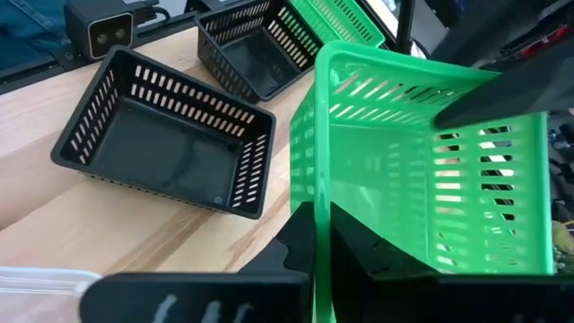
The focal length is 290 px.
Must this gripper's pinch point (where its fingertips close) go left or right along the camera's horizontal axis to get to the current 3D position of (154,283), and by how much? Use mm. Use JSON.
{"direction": "left", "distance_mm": 26}

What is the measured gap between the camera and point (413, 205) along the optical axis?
176 millimetres

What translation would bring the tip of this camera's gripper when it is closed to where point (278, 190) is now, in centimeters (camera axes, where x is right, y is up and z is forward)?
(-2.0, -1.3, 21.6)

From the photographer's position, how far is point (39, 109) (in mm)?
235

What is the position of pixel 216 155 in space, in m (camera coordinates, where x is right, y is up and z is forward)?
(-0.073, 0.007, 0.301)

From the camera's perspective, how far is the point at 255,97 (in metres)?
0.303

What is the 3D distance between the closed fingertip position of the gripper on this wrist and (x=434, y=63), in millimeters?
75

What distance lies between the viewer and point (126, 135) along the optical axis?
10.31 inches

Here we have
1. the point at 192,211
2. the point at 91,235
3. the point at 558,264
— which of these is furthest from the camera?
the point at 558,264

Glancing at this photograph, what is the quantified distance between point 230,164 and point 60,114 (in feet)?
0.500

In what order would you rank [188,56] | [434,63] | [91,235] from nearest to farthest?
[434,63] < [91,235] < [188,56]

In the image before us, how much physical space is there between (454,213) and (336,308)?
12.1cm

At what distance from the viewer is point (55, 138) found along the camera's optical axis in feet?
0.766

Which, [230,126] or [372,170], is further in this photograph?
[230,126]

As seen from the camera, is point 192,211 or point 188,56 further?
point 188,56

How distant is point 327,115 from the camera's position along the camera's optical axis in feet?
0.316

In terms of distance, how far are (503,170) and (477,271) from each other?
2.19 inches

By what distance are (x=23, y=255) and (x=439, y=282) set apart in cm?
26.2

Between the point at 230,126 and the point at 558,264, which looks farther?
the point at 558,264

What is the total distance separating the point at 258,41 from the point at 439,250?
0.335 meters

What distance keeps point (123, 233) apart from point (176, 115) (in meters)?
0.122

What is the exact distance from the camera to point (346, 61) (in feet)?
0.351

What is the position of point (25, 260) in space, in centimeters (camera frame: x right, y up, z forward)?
(-18.0, -6.7, 19.8)

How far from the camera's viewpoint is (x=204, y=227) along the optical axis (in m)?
0.268

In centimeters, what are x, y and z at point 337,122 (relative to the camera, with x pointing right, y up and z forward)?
(3.0, 2.4, 17.1)

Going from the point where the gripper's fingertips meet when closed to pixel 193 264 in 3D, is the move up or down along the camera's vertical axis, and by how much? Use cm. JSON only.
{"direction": "down", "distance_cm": 7.0}

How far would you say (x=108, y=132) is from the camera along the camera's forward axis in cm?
25.5
